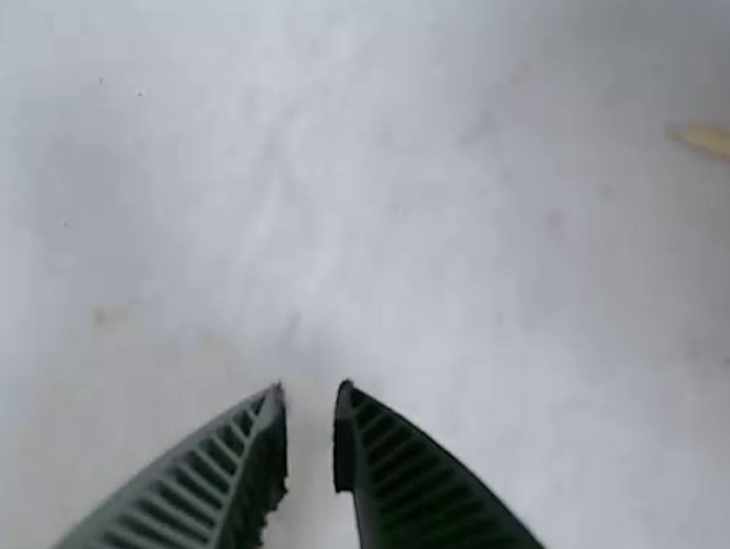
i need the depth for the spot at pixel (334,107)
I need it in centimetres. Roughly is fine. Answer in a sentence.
Along the camera's viewing axis, the spot at pixel (334,107) is 17 centimetres out.
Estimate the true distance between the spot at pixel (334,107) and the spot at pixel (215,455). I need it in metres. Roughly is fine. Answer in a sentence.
The straight-line distance between the spot at pixel (334,107) and the spot at pixel (215,455) is 0.10 metres.
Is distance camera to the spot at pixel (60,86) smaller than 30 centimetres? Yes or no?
Yes
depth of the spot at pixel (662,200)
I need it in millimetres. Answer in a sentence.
The depth of the spot at pixel (662,200) is 153 millimetres.
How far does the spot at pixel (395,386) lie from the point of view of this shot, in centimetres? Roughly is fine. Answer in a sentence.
The spot at pixel (395,386) sits 15 centimetres from the camera.
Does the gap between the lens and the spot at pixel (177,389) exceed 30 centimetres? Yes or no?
No
